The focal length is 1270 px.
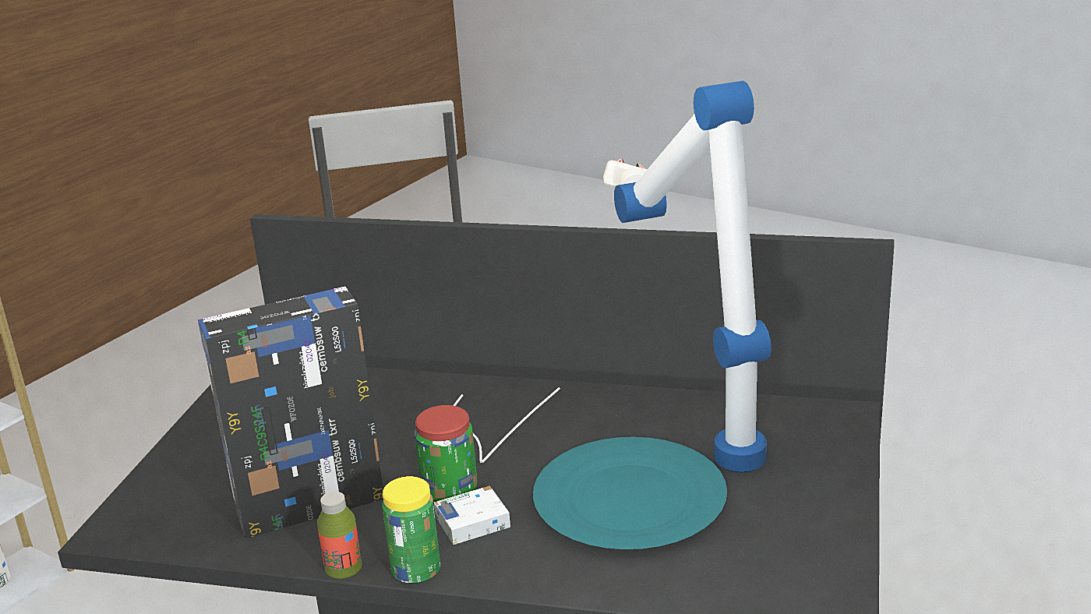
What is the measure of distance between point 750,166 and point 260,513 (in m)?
3.608

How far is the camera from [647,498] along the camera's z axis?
1.729m

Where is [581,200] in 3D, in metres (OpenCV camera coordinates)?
(0.149, -0.438, 5.235)

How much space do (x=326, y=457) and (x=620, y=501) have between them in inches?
15.81

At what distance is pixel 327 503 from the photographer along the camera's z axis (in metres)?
1.583

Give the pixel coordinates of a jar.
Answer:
(411, 530)

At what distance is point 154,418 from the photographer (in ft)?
12.663

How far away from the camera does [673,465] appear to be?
1.788m

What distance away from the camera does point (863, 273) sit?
2.005 m

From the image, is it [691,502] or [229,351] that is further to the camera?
[691,502]

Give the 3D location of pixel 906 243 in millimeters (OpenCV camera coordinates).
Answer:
(1328, -234, 4678)

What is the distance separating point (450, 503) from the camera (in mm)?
1708

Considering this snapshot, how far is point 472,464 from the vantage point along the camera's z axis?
5.743ft

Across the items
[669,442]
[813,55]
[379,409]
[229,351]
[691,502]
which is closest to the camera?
[229,351]

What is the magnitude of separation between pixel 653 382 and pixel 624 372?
5.3 centimetres

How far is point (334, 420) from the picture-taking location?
1.688 m

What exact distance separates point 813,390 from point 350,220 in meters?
0.838

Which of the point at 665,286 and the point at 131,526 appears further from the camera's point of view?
the point at 665,286

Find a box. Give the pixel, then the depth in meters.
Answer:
(293,407), 1.656 meters
